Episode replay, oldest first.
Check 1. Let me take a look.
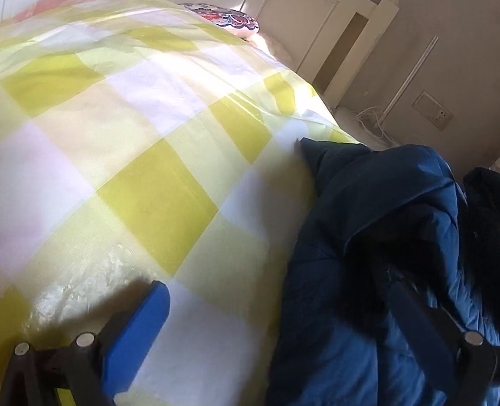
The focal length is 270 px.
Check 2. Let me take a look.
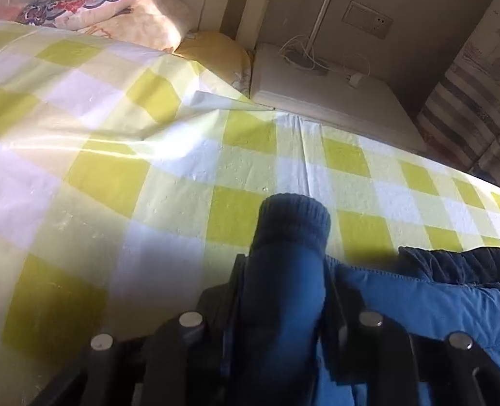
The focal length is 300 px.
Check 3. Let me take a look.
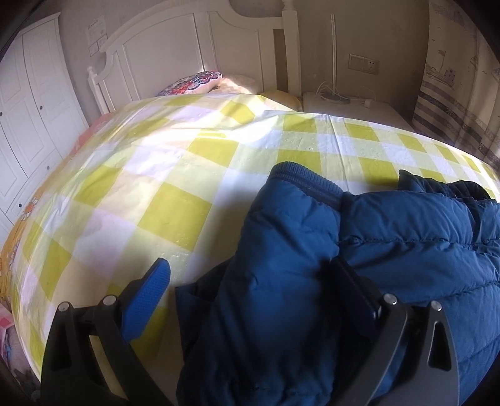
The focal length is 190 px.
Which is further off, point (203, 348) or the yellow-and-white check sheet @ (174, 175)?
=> The yellow-and-white check sheet @ (174, 175)
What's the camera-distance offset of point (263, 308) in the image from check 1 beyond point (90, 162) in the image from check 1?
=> Approx. 0.029 metres
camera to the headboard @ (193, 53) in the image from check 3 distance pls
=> Approx. 0.783 metres
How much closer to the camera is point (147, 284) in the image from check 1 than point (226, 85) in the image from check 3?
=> 0.642 metres
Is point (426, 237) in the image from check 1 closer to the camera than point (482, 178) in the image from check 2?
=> Yes
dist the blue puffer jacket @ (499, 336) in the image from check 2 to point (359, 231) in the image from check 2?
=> Approx. 0.169 metres
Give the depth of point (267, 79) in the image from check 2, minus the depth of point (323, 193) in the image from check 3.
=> 0.600 metres
